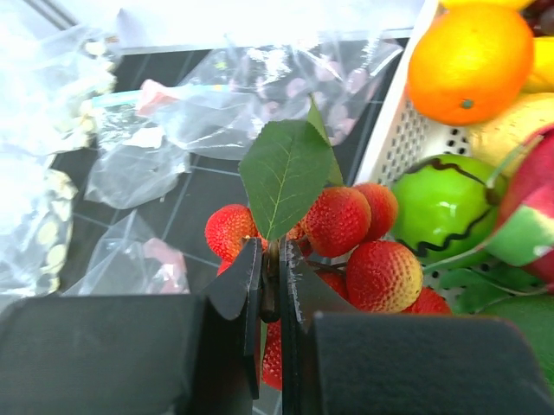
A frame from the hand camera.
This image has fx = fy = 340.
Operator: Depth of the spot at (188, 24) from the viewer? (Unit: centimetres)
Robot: 51.5
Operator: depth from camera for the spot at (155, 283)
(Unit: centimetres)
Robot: 39.8
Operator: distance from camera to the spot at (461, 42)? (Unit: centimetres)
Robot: 20.1
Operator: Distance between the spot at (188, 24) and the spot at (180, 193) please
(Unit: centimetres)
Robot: 27.5
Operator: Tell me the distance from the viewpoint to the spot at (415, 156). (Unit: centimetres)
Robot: 29.2
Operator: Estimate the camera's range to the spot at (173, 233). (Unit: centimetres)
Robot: 41.4
